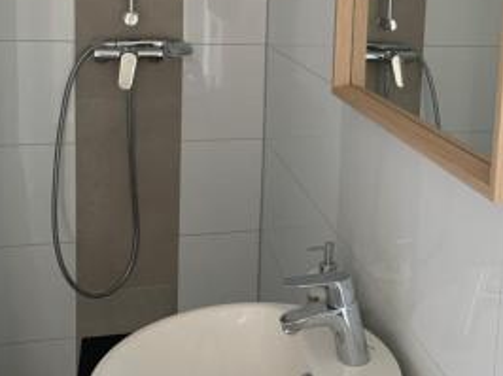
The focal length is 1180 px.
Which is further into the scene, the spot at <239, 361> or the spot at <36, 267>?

The spot at <36, 267> is deeper.

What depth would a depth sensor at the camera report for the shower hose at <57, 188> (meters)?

I'd say 2.95 meters.

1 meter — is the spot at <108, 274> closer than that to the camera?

no

